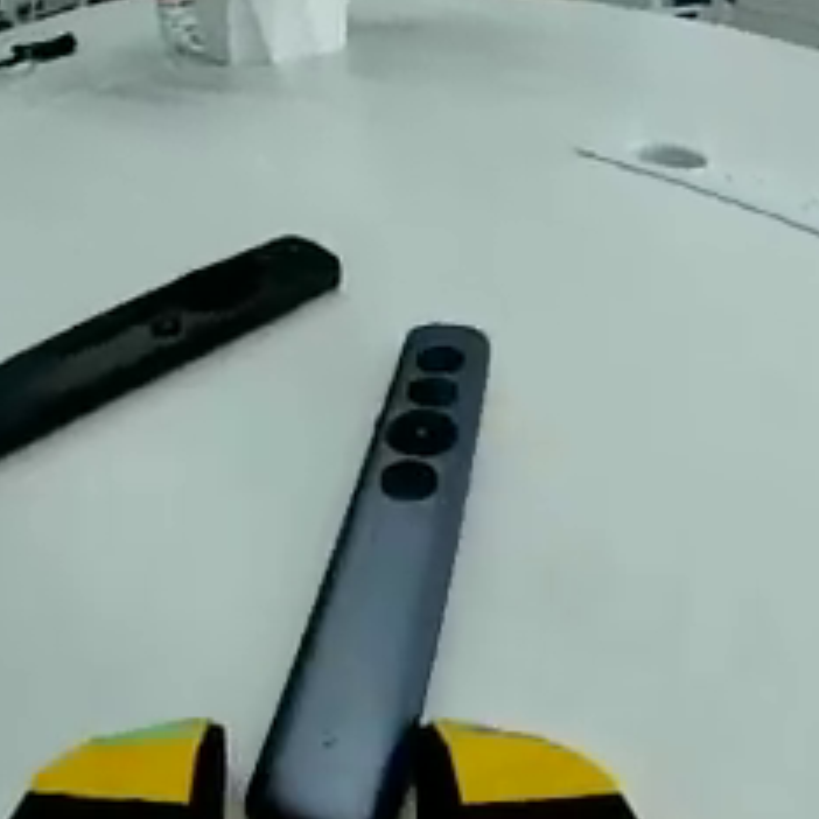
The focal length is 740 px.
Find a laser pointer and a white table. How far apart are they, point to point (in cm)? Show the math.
Laser pointer: at (376, 579), depth: about 13.9 cm
White table: at (803, 558), depth: about 14.1 cm
Difference across the image: about 10.2 cm
Depth difference = 14.1 - 13.9 = 0.2 cm
Straight-line distance = sqrt(difference across the image^2 + depth difference^2) = sqrt(10.2^2 + 0.2^2) = 10.2 cm
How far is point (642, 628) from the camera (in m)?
0.14
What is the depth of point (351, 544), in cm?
14.6
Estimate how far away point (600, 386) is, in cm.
20.0
